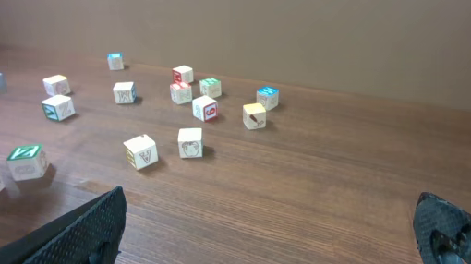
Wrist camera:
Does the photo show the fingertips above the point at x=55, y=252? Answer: yes
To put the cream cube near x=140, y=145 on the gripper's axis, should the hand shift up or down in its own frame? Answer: down
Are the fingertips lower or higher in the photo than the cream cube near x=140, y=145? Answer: lower
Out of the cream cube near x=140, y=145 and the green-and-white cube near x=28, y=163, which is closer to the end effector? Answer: closer: the cream cube
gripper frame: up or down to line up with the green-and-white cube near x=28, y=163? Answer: down
